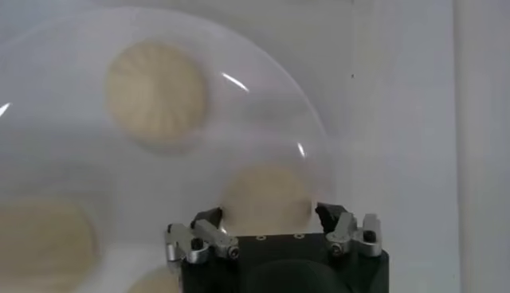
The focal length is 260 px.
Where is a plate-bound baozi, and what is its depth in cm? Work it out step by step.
Location: (156, 99)
Edges: (156, 41), (156, 142)
Span in pixels = 142 - 41 = 101 px
Physical span ~ 8.6 cm
Distance from the camera = focal length * physical span / span in pixels = 260 * 8.6 / 101 = 22.1 cm
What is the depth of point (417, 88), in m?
0.319
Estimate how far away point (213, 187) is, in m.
0.240
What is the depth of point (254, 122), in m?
0.251
